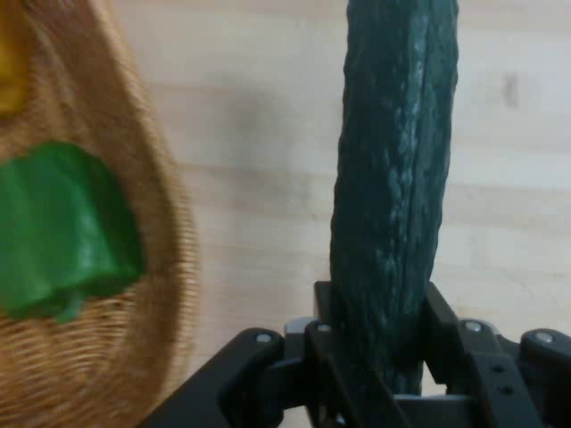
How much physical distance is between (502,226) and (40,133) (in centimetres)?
28.0

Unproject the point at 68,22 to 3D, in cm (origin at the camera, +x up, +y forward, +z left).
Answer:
(10.9, 31.0, 12.4)

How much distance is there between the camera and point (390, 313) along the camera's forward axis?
152 millimetres

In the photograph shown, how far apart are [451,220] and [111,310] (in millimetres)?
207

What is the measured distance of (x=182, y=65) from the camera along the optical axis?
332 millimetres

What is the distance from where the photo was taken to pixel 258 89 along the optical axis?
33.1 cm

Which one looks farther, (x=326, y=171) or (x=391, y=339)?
(x=326, y=171)

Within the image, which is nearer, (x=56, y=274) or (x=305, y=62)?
(x=56, y=274)

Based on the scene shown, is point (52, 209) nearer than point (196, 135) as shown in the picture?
Yes

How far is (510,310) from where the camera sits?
32.1cm

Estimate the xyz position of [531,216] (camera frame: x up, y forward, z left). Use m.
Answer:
(-0.002, 0.327, -0.147)

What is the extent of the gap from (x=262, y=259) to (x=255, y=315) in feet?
0.107

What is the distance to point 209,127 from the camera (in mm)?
329

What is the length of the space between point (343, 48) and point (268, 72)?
0.049 meters

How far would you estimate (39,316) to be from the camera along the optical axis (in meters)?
0.271

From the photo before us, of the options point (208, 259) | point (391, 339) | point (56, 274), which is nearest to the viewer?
point (391, 339)

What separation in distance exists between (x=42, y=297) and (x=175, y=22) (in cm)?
18.2

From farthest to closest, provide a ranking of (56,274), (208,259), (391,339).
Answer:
(208,259), (56,274), (391,339)

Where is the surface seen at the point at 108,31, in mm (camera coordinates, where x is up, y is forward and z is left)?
(84, 252, 82)

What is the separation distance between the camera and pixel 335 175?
0.328 metres

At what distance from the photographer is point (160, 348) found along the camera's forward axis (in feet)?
0.934

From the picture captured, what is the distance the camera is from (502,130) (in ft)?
1.090

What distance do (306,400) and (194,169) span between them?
0.211 m
